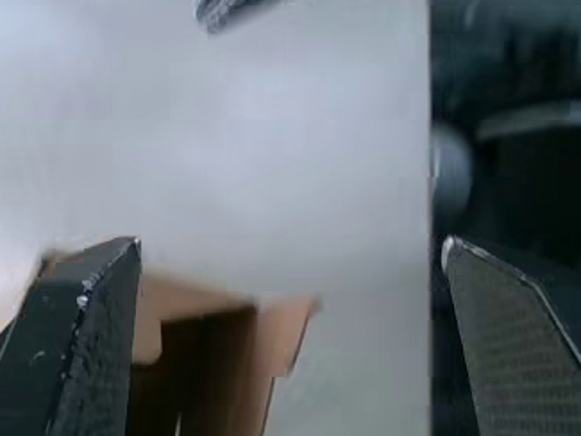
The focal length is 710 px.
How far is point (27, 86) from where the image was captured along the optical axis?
0.817 ft

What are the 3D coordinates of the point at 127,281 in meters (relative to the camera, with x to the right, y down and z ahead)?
(-0.021, 0.008, 0.087)

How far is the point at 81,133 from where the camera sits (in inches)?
10.04

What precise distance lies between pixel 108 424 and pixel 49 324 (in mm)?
15

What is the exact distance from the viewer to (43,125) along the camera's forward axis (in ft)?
0.82

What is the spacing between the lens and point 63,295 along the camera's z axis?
0.233 feet

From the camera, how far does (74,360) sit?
0.07 meters

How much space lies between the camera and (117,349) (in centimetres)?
8.1

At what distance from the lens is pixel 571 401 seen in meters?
0.07

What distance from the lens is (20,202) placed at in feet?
0.79

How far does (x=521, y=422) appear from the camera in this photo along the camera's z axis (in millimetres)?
80

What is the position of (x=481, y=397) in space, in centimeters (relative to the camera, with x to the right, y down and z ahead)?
(2.5, 2.4, 9.6)

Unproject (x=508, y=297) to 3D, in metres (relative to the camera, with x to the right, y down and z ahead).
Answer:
(0.025, 0.009, 0.084)
